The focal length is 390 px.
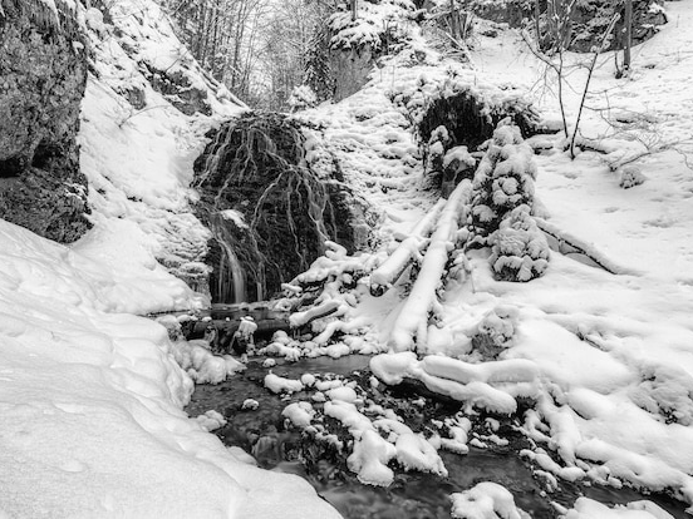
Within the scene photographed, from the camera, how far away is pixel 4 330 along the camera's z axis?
106 inches

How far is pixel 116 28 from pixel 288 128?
5.80 meters

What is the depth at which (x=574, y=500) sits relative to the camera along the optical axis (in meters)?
2.77

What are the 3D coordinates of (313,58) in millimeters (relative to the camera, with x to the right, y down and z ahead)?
(-1666, -10077, 19662)

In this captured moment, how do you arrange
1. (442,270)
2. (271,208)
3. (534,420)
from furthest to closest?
(271,208)
(442,270)
(534,420)

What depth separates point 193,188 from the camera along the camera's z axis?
383 inches

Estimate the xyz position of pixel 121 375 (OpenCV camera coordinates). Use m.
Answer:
(-1.74, 0.90, 3.04)

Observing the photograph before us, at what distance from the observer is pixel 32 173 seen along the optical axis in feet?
20.2

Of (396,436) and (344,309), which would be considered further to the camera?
(344,309)

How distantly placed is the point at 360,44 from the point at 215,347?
15457mm

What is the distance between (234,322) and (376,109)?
383 inches

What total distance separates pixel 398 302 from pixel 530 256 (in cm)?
205

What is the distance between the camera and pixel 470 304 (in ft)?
18.4

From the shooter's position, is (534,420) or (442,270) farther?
(442,270)

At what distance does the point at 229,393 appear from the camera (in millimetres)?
4203

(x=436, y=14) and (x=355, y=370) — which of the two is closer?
(x=355, y=370)

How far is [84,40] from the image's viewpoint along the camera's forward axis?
276 inches

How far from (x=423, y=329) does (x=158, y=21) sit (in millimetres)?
14319

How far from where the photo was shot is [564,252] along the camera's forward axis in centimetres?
596

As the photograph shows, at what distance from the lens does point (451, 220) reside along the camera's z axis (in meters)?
6.87

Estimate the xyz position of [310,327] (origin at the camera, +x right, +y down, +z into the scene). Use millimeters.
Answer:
(-558, 1066, 6119)

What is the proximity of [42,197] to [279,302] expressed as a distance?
4.11 meters

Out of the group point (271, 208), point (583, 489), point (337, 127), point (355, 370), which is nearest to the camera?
point (583, 489)
